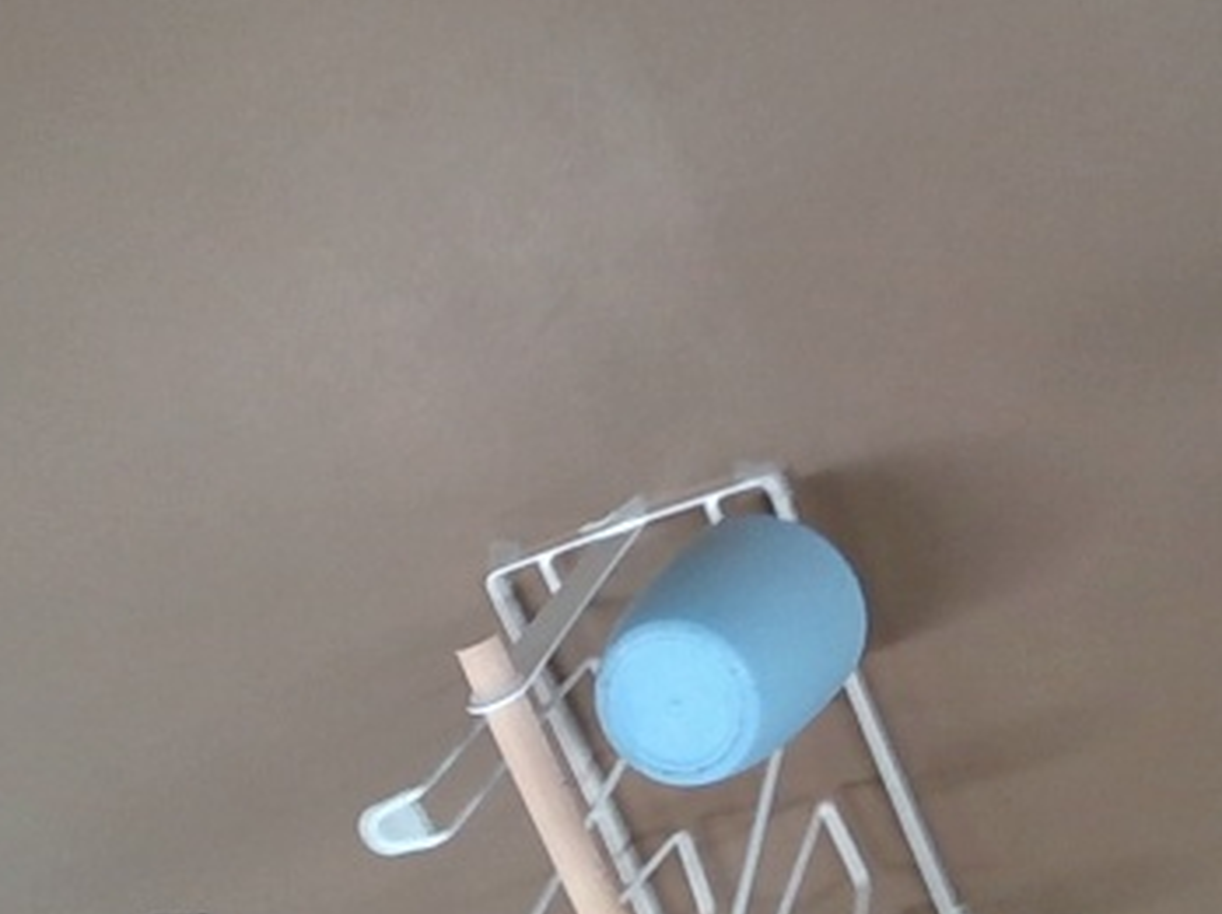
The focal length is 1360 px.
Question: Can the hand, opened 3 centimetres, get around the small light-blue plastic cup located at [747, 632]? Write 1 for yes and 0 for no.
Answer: 0

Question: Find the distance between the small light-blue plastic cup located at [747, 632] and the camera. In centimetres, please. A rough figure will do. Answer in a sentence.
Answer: Looking through the camera, the small light-blue plastic cup located at [747, 632] is about 41 centimetres away.

